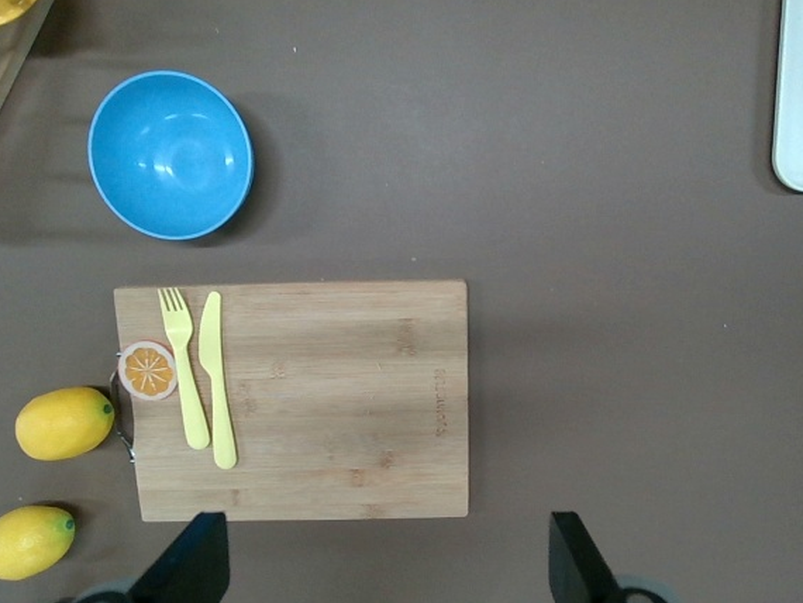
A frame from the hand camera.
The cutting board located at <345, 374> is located 36.2 cm from the end effector's fingertips.
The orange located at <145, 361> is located 43.1 cm from the end effector's fingertips.
